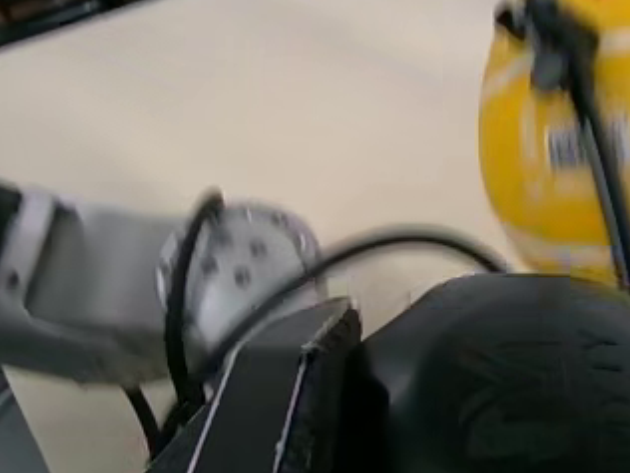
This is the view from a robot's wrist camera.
1. Going by depth from the camera, is point (485, 140) the nearer one relative to point (597, 314)?
No
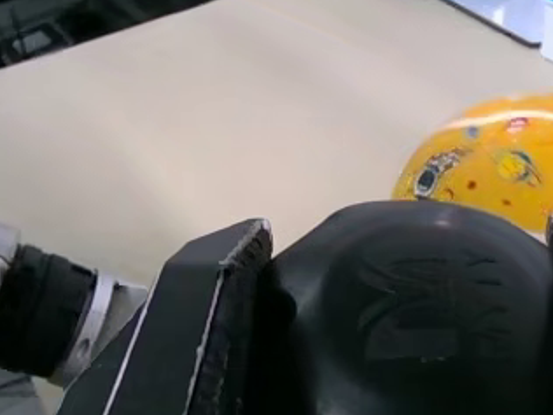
2. Going by depth from the camera, is point (317, 340) the nearer one relative to point (62, 345)?
Yes
